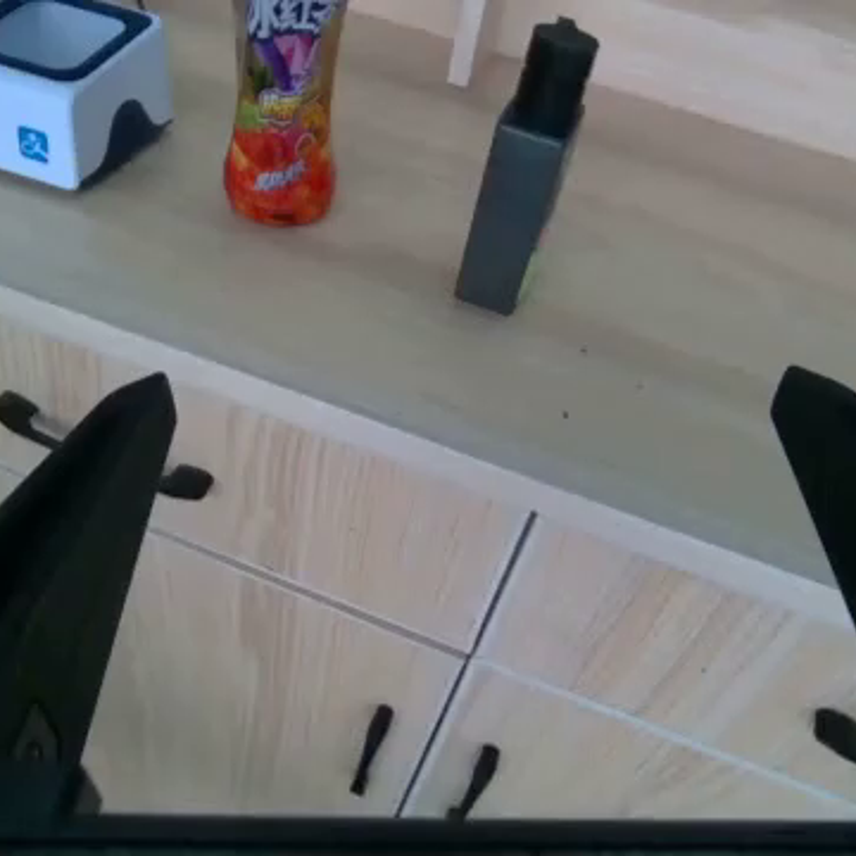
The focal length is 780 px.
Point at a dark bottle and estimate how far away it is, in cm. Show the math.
Position in the image: (545, 110)
Opposite edges: (491, 152), (561, 174)
Size in the image = sqrt((561 - 491)**2 + (174 - 152)**2) = 73 px
Actual size ~ 3.4 cm
Depth = focal length * actual size / size in the image = 780 * 3.4 / 73 = 36.3 cm
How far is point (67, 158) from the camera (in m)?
0.418
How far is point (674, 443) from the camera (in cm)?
38.8
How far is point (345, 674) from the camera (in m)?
0.516
